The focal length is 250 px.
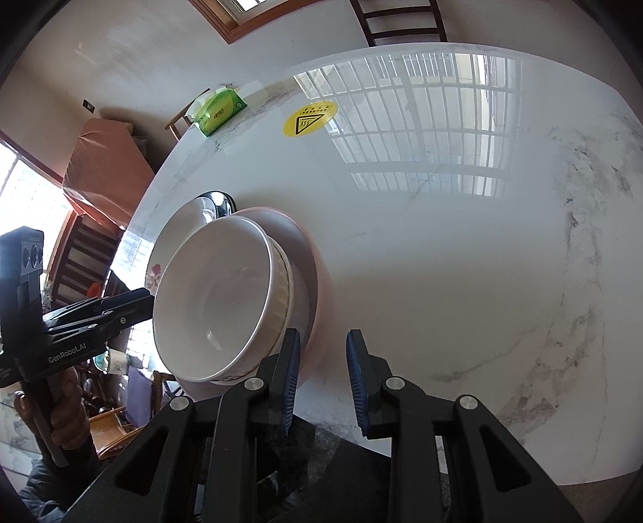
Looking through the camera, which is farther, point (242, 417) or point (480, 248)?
point (480, 248)

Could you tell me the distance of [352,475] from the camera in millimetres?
152

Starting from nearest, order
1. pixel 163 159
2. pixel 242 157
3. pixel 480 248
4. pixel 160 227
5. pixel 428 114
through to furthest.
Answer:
pixel 480 248
pixel 428 114
pixel 242 157
pixel 160 227
pixel 163 159

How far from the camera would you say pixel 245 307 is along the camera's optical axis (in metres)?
0.182

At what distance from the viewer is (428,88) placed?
26.7cm

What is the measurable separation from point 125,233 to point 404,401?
83.5cm

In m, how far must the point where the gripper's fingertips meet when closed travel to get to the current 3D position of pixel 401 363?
0.080

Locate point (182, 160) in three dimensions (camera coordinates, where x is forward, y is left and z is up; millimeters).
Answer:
(545, 378, 307)

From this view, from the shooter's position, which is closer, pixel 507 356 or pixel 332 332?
pixel 507 356

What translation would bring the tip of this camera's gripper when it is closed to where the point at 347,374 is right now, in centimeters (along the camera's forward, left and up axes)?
(5.7, -2.0, -4.5)

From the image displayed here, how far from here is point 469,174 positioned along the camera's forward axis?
0.653 ft

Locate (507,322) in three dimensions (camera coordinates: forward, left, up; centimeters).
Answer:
(14.5, -14.1, -3.7)

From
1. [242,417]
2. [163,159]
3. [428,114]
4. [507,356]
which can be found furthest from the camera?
[163,159]

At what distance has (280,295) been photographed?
0.431ft

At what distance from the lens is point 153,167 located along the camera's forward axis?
6.987 ft

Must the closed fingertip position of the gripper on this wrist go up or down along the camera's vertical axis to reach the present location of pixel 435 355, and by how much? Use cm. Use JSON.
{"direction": "down", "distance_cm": 2.5}

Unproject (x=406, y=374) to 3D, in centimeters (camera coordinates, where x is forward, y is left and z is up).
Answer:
(16.7, -6.5, -7.6)

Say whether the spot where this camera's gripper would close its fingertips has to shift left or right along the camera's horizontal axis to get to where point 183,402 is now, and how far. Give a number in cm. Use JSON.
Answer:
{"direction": "left", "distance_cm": 4.8}

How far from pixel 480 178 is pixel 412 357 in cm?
18.1

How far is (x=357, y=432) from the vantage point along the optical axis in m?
0.165

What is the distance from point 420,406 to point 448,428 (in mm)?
14

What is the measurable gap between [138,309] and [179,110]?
1.979 meters

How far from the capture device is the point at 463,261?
17.7 cm

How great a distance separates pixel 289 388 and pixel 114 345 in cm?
259.5

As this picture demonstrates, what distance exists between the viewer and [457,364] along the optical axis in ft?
0.501

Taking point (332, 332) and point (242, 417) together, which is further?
point (332, 332)
